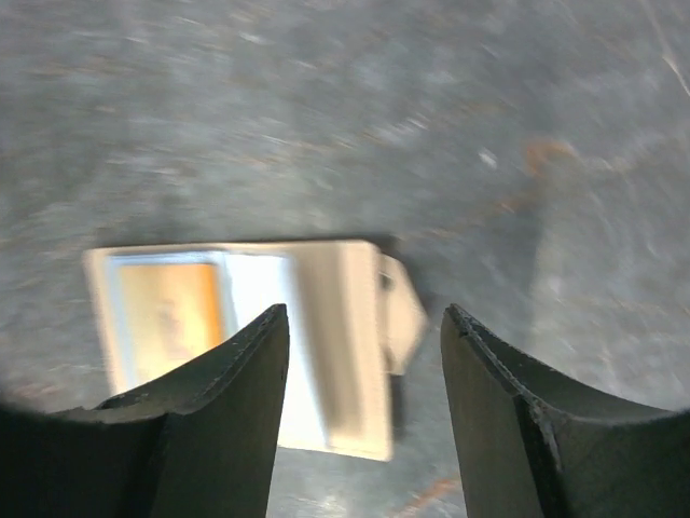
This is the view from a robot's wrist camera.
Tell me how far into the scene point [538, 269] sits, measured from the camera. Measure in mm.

192 mm

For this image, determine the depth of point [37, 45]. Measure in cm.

24.5 cm

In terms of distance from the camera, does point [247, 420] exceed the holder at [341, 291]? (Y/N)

N

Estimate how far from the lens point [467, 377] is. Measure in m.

0.106 m

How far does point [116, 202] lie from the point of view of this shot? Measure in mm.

248 mm

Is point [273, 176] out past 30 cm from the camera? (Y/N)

N

